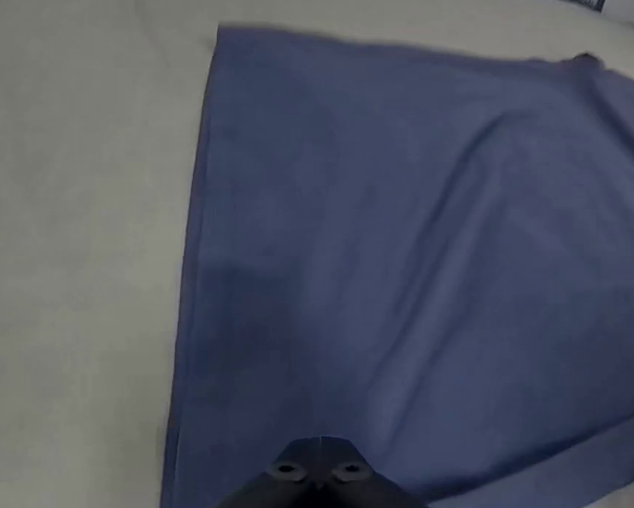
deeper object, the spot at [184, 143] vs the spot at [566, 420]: the spot at [184, 143]
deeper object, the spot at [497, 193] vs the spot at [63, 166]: the spot at [497, 193]
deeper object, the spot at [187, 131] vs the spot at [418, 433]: the spot at [187, 131]
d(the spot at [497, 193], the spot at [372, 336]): 16.3 centimeters
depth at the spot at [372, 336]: 22.6 centimeters
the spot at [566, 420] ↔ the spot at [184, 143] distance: 31.8 centimeters
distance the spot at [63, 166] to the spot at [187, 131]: 9.6 centimeters
